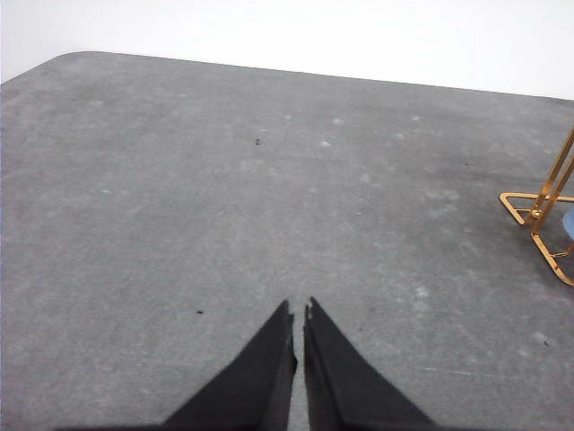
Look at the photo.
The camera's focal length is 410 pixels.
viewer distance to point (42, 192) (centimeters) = 34.5
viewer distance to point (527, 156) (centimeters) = 49.5
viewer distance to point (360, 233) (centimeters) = 34.0
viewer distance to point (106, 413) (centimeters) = 20.0
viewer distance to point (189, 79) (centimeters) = 62.0
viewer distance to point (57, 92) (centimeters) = 53.1
